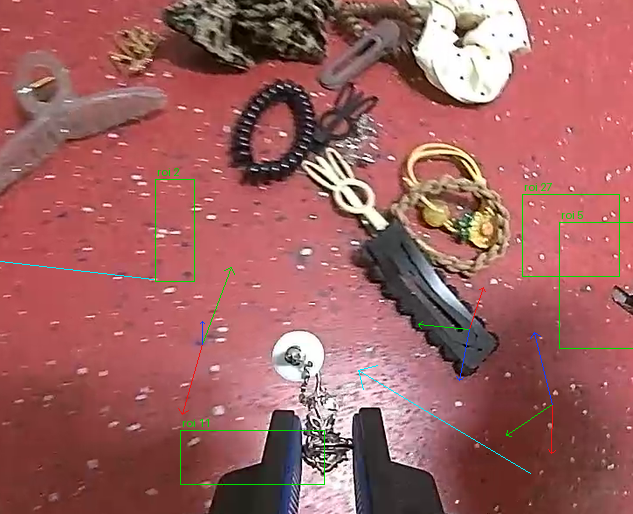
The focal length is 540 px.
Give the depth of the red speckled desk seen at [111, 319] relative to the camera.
Approximately 0.231 m
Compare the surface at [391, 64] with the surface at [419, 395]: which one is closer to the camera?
The surface at [419, 395]
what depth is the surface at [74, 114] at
Approximately 0.243 m
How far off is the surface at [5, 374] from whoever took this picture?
Approximately 0.213 m
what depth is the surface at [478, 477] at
Approximately 0.229 m
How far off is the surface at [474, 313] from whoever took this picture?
Approximately 0.261 m
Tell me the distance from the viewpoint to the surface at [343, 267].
Approximately 0.259 m
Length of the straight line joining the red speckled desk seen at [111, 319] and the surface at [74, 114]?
Approximately 0.104 m
